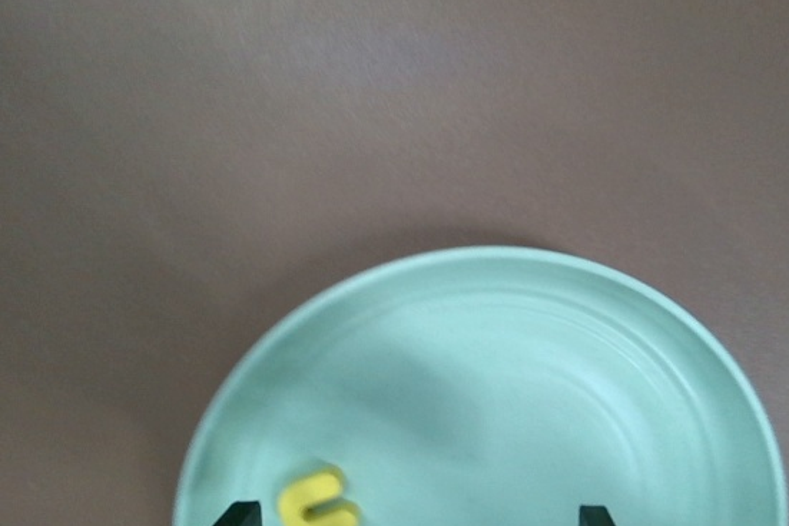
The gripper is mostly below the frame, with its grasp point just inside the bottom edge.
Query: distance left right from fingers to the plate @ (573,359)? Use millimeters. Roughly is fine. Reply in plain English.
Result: Measured left/right from the fingertips, the plate @ (573,359) sits 50 millimeters right.
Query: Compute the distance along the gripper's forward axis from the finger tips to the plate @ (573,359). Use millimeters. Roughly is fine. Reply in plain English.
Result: Depth-wise, along the approach, the plate @ (573,359) lies in front of the fingers by 33 millimeters.
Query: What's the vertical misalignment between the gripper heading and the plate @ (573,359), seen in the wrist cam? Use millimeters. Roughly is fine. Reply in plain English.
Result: In the gripper's frame, the plate @ (573,359) sits relative to its pointing line, up or down, at 42 millimeters up.
